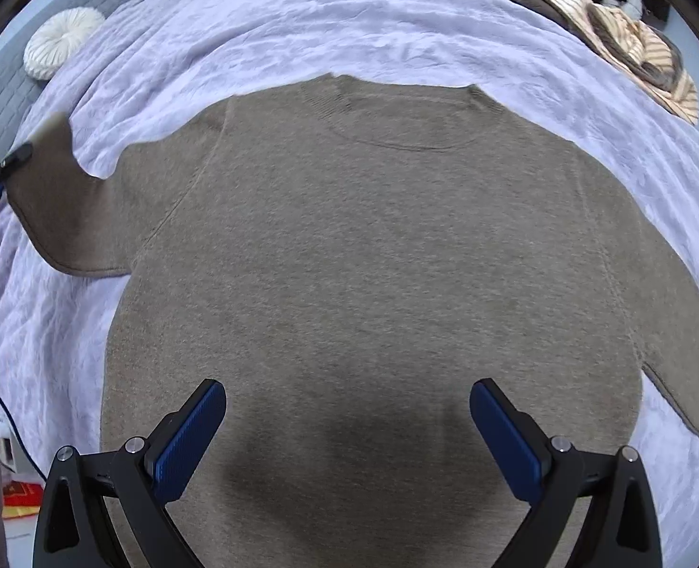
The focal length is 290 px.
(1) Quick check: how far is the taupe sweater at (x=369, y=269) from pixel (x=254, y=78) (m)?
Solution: They're about 0.265 m apart.
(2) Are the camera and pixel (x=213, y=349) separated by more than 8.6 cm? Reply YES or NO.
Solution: YES.
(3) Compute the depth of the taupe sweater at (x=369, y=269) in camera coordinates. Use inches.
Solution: Maybe 7.0 in.
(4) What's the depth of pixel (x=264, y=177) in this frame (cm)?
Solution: 21.0 cm, roughly.
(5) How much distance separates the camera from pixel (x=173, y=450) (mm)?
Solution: 66 mm or so.
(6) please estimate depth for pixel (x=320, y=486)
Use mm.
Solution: Looks like 139 mm.
